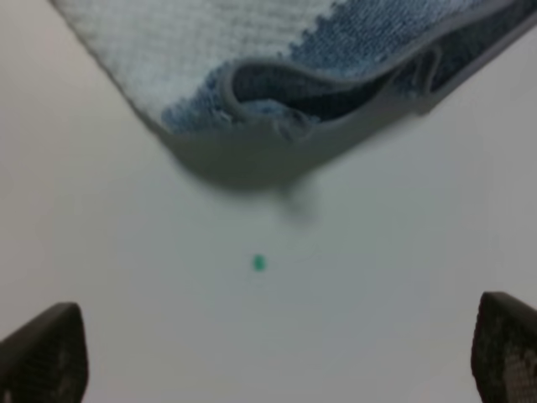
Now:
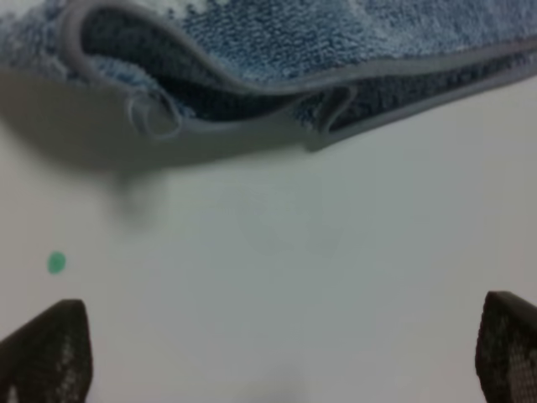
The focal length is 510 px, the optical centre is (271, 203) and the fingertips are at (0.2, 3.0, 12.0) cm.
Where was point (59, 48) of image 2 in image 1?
[222, 105]
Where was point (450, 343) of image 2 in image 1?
out of view
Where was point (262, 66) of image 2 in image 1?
[357, 63]
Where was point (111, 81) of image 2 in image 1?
[258, 115]
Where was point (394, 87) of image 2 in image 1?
[476, 34]
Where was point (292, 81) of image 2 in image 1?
[384, 63]
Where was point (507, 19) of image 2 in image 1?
out of view
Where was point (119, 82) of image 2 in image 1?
[263, 114]
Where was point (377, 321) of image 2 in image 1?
out of view
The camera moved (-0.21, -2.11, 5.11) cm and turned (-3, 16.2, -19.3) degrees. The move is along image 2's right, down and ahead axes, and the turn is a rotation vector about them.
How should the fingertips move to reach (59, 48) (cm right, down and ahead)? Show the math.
Same point in image 1: (222, 105)
Lens distortion: small
Corrected for the turn = (222, 105) rotated by (3, -16.2, 19.3) degrees = (113, 34)
Shift in x = 113 - 59 = 54 px
Pixels from centre = 113 - 271 = -158 px
Depth = (focal length × move right - pixels from centre × move ahead) / shift = (510 × (-0.21) - (-158) × 5.11) / 54 = (-107.1 - (-807.38)) / 54 = 700.28 / 54 = 13.0 cm
Right of the camera = (x - centre x) × depth / focal length = (59 - 271) × 13.0 / 510 = -5.4 cm
Down from the camera = (y - centre y) × depth / focal length = (48 - 203) × 13.0 / 510 = -4.0 cm
Offset = (right, down, depth) - fingertips = (-5.4, -4.0, 13.0) - (0.2, 3.0, 12.0) = (-5.6, -7.0, 1.0) cm
Between the fingers? no
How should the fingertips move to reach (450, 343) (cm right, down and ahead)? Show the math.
Same point in image 1: out of view, so can't triangulate
Depth ≈ 27.0 cm
Right of the camera = (x - centre x) × depth / focal length = (450 - 271) × 27.0 / 510 = 9.5 cm
Down from the camera = (y - centre y) × depth / focal length = (343 - 203) × 27.0 / 510 = 7.4 cm
Offset = (right, down, depth) - fingertips = (9.5, 7.4, 27.0) - (0.2, 3.0, 12.0) = (9.3, 4.4, 15.0) cm
Between the fingers? no
